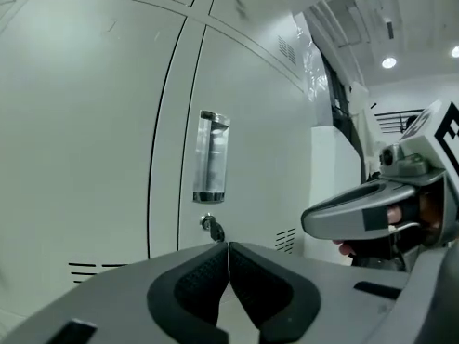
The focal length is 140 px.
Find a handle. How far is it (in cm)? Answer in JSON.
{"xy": [213, 127], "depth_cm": 16.3}
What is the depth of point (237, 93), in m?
0.182
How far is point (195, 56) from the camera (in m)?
0.145
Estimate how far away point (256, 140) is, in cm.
20.4
